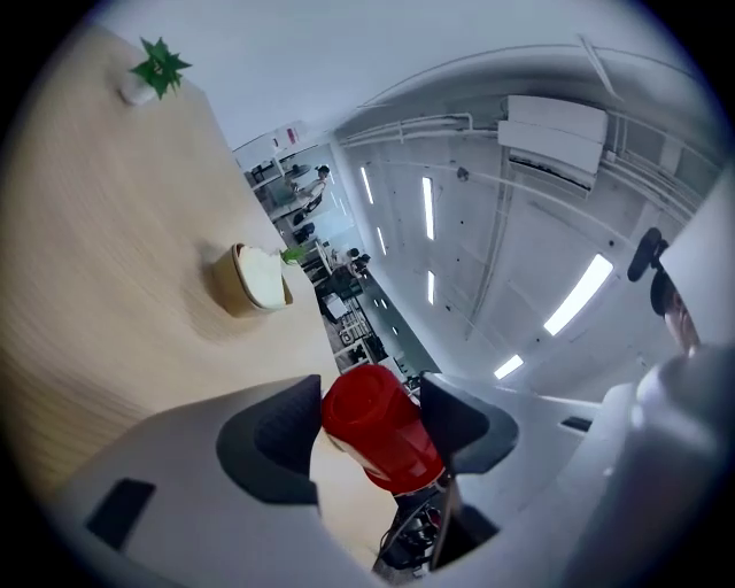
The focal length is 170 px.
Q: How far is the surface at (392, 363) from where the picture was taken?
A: around 2.72 meters
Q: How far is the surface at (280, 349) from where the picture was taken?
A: around 0.32 meters
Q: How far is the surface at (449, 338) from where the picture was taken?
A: around 4.84 meters
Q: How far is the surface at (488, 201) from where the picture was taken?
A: around 2.40 meters
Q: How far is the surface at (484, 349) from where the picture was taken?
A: around 4.14 meters
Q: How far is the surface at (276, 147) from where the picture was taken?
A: around 1.59 meters
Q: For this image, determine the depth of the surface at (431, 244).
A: around 4.66 meters
